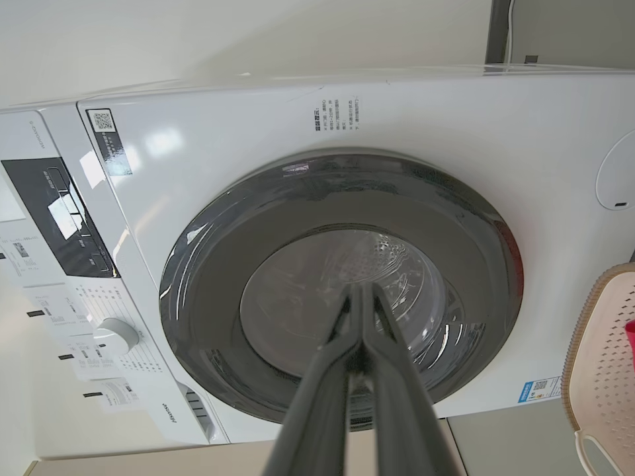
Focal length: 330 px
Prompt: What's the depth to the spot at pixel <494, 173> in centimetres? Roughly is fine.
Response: Approximately 34 centimeters.

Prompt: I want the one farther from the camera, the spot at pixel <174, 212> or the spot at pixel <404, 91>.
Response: The spot at pixel <174, 212>.

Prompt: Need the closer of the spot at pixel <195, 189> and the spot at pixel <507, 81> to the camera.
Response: The spot at pixel <507, 81>.

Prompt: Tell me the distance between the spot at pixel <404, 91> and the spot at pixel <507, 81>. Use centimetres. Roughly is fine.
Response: Approximately 10 centimeters.

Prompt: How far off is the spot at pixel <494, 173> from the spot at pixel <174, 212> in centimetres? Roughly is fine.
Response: Approximately 36 centimeters.

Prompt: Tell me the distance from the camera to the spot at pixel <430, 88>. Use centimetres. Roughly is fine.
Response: Approximately 31 centimeters.

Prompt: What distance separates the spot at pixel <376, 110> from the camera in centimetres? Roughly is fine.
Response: Approximately 32 centimeters.

